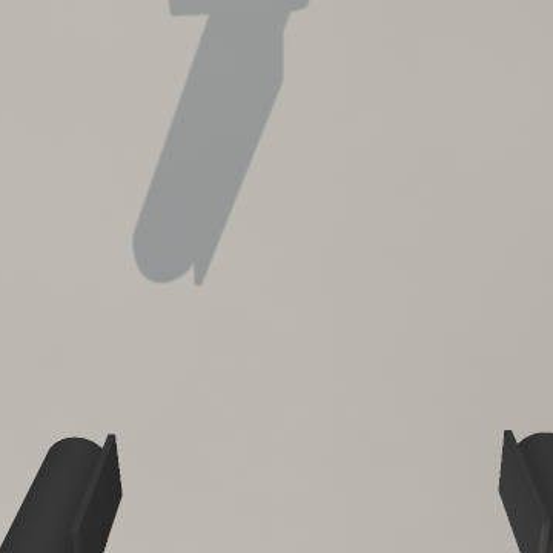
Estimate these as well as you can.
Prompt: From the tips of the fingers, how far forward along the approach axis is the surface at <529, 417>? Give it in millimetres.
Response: 22 mm along the approach axis.

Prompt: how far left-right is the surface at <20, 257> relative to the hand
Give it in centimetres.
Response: Best guess: 5.2 cm to the left.

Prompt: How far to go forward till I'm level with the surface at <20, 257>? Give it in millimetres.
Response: 21 mm or so.

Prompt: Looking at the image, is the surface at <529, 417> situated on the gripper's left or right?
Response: Hmm, right.

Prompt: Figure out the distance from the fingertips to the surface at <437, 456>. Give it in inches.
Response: 1.4 in.

